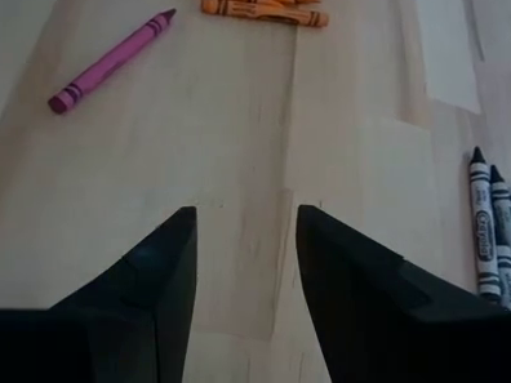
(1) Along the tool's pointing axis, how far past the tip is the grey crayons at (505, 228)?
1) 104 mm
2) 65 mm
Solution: 1
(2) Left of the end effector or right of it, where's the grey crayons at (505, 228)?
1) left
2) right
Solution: 2
